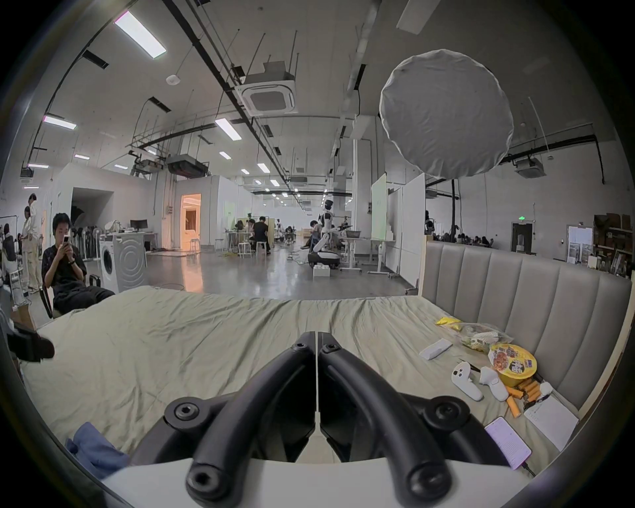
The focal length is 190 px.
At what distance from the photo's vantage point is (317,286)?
302.6 centimetres

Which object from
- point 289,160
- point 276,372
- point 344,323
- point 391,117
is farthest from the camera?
point 289,160

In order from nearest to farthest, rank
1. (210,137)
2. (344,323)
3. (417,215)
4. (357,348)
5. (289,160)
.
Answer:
(357,348)
(344,323)
(417,215)
(210,137)
(289,160)

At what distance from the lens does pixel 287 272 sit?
3.944 meters

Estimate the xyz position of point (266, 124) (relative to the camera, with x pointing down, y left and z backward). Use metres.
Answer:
(-4.802, 1.901, -5.714)

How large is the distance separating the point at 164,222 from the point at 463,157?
27.540 feet

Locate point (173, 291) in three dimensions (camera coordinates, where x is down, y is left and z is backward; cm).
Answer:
(23.9, 91.7, -94.6)

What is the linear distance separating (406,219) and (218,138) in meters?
7.033

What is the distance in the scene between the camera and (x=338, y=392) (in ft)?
0.227

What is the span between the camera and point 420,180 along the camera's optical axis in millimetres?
2418

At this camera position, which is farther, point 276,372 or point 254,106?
point 254,106

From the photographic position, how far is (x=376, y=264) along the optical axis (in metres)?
4.737

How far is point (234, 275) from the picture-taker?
3514mm

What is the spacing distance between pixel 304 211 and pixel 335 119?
366.2cm

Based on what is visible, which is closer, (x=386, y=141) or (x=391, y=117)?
(x=391, y=117)

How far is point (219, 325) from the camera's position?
0.664 meters

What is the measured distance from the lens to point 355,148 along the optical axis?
18.656 feet

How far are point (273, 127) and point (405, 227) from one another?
19.868 ft

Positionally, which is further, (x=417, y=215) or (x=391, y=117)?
(x=417, y=215)

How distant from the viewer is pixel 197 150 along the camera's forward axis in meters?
5.572

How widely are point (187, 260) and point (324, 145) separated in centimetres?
646.2

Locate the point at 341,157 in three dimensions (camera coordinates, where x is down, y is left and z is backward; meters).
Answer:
(-3.843, -0.930, -6.804)

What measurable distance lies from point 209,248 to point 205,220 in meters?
1.125
